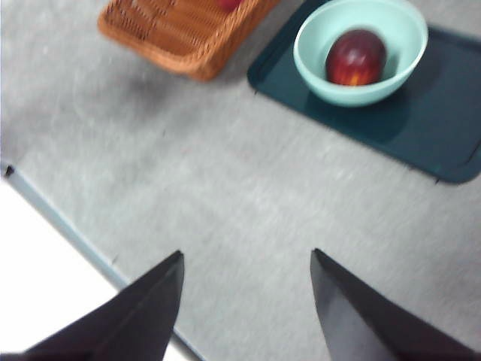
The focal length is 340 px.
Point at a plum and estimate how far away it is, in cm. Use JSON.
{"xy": [355, 56], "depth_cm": 31.9}
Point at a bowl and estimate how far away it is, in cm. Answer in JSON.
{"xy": [360, 86], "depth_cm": 32.8}
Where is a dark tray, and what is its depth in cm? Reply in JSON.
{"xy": [436, 128], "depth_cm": 32.7}
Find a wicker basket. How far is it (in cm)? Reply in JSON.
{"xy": [181, 33], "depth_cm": 47.1}
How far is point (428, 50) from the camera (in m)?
0.365
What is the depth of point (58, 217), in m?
0.410
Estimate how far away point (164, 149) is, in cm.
40.8
